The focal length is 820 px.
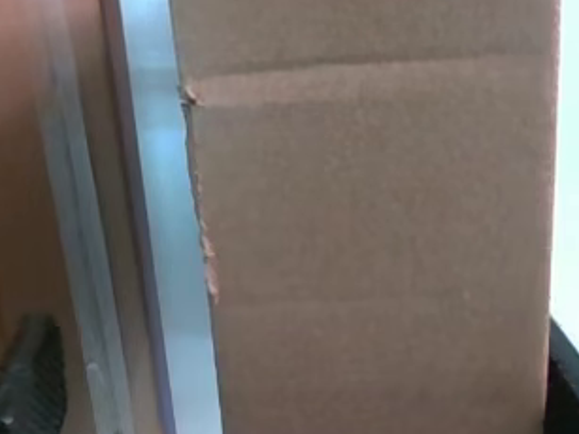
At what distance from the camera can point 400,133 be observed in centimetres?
11.7

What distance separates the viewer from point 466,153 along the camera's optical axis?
0.117 metres

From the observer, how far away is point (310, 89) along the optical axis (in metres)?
0.115

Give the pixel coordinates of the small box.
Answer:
(381, 317)

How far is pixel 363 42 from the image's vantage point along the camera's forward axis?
114mm

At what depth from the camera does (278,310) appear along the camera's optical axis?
0.406 ft

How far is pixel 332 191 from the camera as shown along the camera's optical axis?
11.9 centimetres

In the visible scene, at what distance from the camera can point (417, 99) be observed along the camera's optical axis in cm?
11.6

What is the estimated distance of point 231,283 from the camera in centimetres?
12.2

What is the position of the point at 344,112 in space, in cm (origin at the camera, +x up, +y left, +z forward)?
(1.4, -0.7, 11.6)
